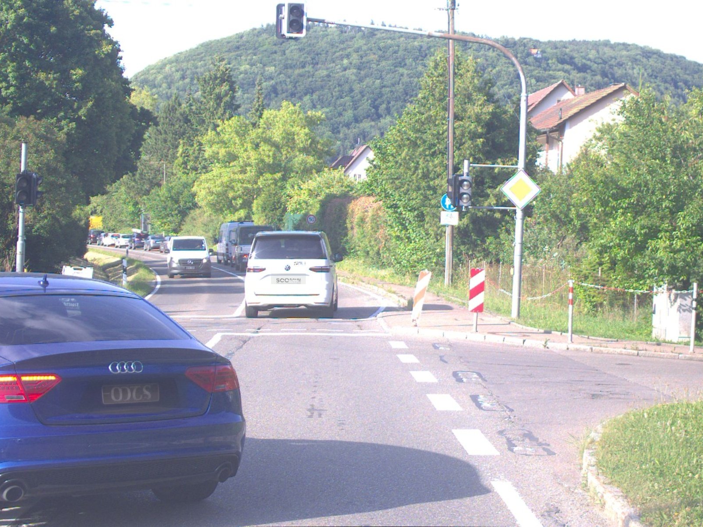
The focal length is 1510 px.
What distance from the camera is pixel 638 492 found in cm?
881

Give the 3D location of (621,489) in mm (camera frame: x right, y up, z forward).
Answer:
(1625, -1349, 9062)

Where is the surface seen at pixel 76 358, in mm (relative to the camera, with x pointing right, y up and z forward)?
(-1399, -479, 7679)

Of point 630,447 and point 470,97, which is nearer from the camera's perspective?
point 630,447

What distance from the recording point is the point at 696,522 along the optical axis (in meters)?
7.94

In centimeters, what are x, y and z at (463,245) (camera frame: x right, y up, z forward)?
(379, 60, 5084)

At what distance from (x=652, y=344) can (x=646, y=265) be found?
296 cm

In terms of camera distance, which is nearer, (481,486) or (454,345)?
(481,486)

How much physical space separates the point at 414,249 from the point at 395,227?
8998 mm

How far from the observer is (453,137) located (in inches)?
2088

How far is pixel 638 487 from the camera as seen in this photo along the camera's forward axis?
8.97 meters

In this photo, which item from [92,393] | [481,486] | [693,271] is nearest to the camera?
[92,393]

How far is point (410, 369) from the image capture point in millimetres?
19281

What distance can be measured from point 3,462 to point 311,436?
17.0 feet

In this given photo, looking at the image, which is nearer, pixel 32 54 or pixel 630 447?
pixel 630 447

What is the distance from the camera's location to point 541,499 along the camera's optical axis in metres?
9.25

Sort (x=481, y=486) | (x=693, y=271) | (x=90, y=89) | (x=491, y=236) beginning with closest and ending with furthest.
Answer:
(x=481, y=486)
(x=693, y=271)
(x=491, y=236)
(x=90, y=89)

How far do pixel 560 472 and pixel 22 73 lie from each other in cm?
5992

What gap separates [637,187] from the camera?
27.5 meters

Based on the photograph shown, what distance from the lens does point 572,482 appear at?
1007 cm

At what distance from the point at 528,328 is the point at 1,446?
2086 centimetres

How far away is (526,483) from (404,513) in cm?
145

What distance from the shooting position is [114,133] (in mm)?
70843
